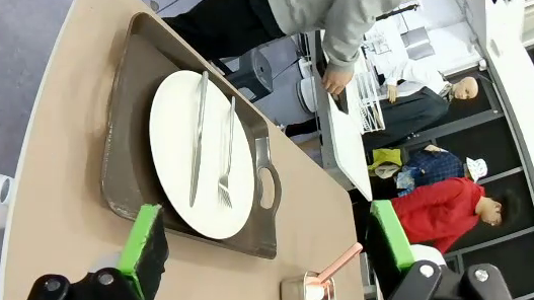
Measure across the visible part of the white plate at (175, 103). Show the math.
True size ≈ 25.1 cm
Edges: (174, 73), (228, 236)
Apparent size = √((228 − 174)² + (236 − 73)²) = 172 px
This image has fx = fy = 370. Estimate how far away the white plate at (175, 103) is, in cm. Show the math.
Depth = focal length × true size / apparent size = 370 × 25.1 / 172 = 54.0 cm
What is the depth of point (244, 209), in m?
0.585
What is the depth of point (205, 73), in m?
0.581
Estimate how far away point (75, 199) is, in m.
0.334
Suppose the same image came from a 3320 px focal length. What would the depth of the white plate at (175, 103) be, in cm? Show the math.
Depth = focal length × true size / apparent size = 3320 × 25.1 / 172 = 484.5 cm
